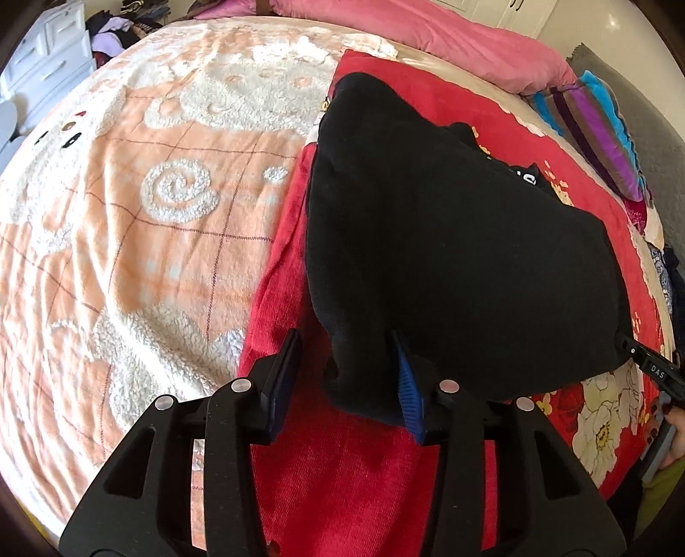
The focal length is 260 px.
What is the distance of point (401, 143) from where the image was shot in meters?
0.152

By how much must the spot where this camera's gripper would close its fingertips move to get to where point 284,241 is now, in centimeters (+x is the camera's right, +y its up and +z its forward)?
(-3.3, 5.3, 2.0)

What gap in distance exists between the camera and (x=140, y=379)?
103mm

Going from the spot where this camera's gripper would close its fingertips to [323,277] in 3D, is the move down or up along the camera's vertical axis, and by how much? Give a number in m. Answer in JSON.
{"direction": "up", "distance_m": 0.033}

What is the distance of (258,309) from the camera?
12.9 centimetres

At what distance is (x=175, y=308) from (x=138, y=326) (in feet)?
0.086

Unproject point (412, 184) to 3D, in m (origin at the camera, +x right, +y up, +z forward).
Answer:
(0.040, 0.051, 0.142)

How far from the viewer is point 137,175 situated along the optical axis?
15.5cm

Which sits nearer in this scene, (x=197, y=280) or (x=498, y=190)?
(x=197, y=280)

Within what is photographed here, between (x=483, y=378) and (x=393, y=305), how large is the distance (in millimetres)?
66

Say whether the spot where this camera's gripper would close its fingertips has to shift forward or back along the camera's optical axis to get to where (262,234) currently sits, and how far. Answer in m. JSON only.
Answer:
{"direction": "forward", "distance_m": 0.028}

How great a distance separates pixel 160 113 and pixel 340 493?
349 millimetres

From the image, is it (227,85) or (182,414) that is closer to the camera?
(182,414)

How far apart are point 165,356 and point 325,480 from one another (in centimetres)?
10.1

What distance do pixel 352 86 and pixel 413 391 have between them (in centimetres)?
18.5

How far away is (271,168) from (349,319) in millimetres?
142

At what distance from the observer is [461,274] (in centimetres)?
12.9

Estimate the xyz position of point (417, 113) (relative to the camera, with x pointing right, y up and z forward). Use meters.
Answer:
(0.059, 0.125, 0.173)

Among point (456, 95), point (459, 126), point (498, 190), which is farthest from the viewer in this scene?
point (456, 95)

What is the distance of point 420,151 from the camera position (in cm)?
15.6

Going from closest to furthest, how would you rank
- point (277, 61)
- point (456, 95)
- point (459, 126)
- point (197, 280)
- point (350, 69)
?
point (197, 280)
point (459, 126)
point (350, 69)
point (277, 61)
point (456, 95)

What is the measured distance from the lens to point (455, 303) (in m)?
0.123

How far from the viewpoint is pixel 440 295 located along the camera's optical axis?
12.3 cm

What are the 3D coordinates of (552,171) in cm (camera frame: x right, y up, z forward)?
(35.5, 17.2, 31.6)

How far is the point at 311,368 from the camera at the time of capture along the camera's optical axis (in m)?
0.116

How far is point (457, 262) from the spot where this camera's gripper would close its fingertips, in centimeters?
7.4

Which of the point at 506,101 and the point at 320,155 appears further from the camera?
the point at 506,101
